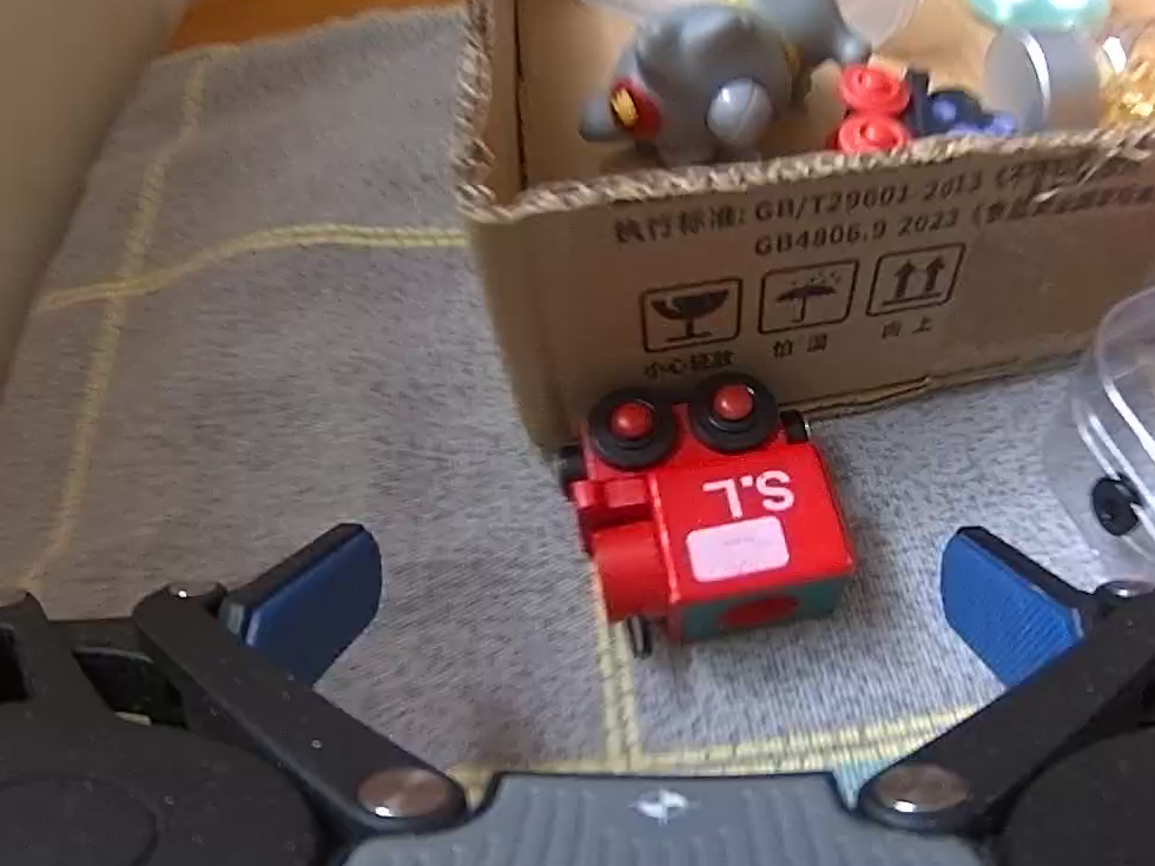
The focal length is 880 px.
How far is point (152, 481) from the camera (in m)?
0.196
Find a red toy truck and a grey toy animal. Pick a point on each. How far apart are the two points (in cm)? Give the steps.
Red toy truck: at (707, 515), depth: about 16.6 cm
Grey toy animal: at (707, 74), depth: about 20.7 cm
Offset in the image plane: about 9.7 cm
Depth offset = 20.7 - 16.6 = 4.1 cm
Distance = sqrt(offset in the image plane^2 + depth offset^2) = sqrt(9.7^2 + 4.1^2) = 10.5 cm
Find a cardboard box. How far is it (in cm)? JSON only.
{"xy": [832, 276], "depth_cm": 17.3}
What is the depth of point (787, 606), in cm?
16.7
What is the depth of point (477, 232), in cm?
14.9
